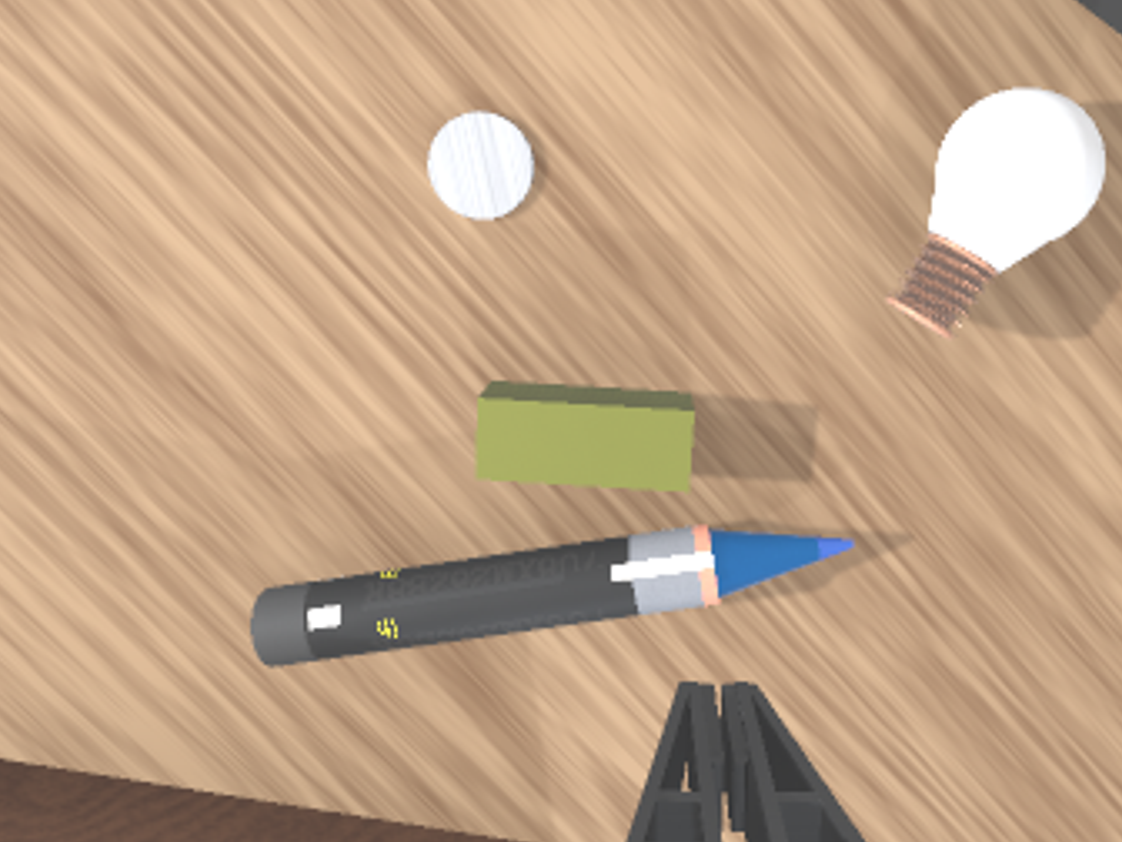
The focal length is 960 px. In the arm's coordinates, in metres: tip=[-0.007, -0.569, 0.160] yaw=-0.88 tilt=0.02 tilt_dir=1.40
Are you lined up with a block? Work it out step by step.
Block: pixel (586, 436)
Spot straight below the gripper: (693, 511)
Error right in the image ~ -0.024 m
Error up in the image ~ 0.023 m
Image right, in the arm's axes = (cos(yaw), sin(yaw)) = (cos(-0.88), sin(-0.88)) = (0.637, -0.771)
Image up, in the arm's axes = (-sin(yaw), cos(yaw)) = (0.771, 0.637)
Move = error right * image right + error up * image up = -0.024 * (0.637, -0.771) + 0.023 * (0.771, 0.637) = (0.002, 0.033) m
Target = tip + move = (-0.007, -0.569) + (0.002, 0.033) = (-0.005, -0.536) m
Length of the move = sqrt(0.002**2 + 0.033**2) = 0.033 m
Lined up (within 0.02 m)? 0.033 >= 0.02, so no
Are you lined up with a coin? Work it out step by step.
Coin: pixel (482, 165)
Spot straight below the gripper: (693, 511)
Error right in the image ~ -0.047 m
Error up in the image ~ 0.081 m
Image right, in the arm's axes = (cos(yaw), sin(yaw)) = (cos(-0.88), sin(-0.88)) = (0.637, -0.771)
Image up, in the arm's axes = (-sin(yaw), cos(yaw)) = (0.771, 0.637)
Move = error right * image right + error up * image up = -0.047 * (0.637, -0.771) + 0.081 * (0.771, 0.637) = (0.033, 0.088) m
Target = tip + move = (-0.007, -0.569) + (0.033, 0.088) = (0.026, -0.481) m
Length of the move = sqrt(0.033**2 + 0.088**2) = 0.094 m
Lined up (within 0.02 m)? 0.094 >= 0.02, so no
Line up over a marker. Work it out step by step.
Marker: pixel (522, 593)
Spot straight below the gripper: (693, 511)
Error right in the image ~ -0.038 m
Error up in the image ~ -0.014 m
Image right, in the arm's axes = (cos(yaw), sin(yaw)) = (cos(-0.88), sin(-0.88)) = (0.637, -0.771)
Image up, in the arm's axes = (-sin(yaw), cos(yaw)) = (0.771, 0.637)
Move = error right * image right + error up * image up = -0.038 * (0.637, -0.771) + (-0.014) * (0.771, 0.637) = (-0.035, 0.020) m
Target = tip + move = (-0.007, -0.569) + (-0.035, 0.020) = (-0.042, -0.549) m
Length of the move = sqrt((-0.035)**2 + 0.020**2) = 0.040 m
Lined up before moving (within 0.02 m)? 0.040 >= 0.02, so no
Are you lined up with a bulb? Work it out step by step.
Bulb: pixel (1000, 195)
Spot straight below the gripper: (693, 511)
Error right in the image ~ 0.057 m
Error up in the image ~ 0.075 m
Image right, in the arm's axes = (cos(yaw), sin(yaw)) = (cos(-0.88), sin(-0.88)) = (0.637, -0.771)
Image up, in the arm's axes = (-sin(yaw), cos(yaw)) = (0.771, 0.637)
Move = error right * image right + error up * image up = 0.057 * (0.637, -0.771) + 0.075 * (0.771, 0.637) = (0.094, 0.004) m
Target = tip + move = (-0.007, -0.569) + (0.094, 0.004) = (0.087, -0.565) m
Length of the move = sqrt(0.094**2 + 0.004**2) = 0.094 m
Lined up (within 0.02 m)? 0.094 >= 0.02, so no
